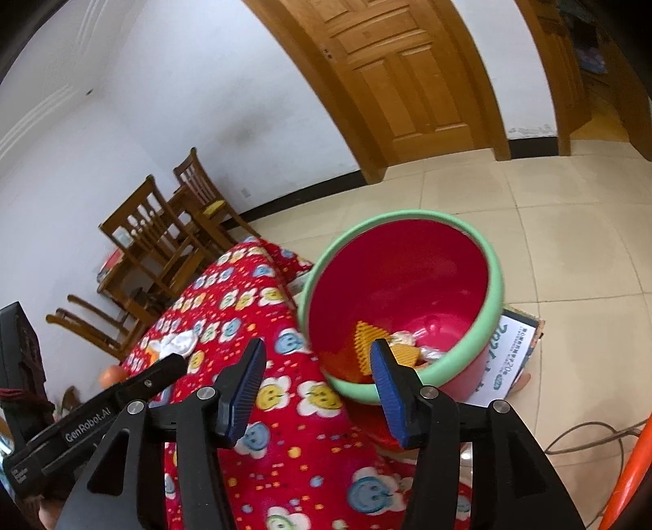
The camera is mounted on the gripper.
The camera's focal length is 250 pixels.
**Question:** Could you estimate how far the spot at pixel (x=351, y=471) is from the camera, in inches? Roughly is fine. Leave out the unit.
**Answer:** 5

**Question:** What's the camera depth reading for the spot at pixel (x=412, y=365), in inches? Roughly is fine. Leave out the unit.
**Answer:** 14

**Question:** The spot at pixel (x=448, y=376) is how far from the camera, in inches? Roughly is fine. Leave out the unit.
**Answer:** 6

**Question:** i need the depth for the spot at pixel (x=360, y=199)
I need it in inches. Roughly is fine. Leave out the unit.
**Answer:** 61

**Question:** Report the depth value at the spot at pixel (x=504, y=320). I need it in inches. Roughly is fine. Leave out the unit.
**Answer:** 14

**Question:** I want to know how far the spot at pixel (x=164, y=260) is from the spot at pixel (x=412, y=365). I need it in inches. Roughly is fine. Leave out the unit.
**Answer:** 52

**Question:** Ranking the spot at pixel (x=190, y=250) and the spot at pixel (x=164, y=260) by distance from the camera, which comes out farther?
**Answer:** spot at pixel (x=190, y=250)

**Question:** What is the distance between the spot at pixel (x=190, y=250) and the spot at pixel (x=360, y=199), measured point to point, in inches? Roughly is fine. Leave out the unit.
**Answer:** 44

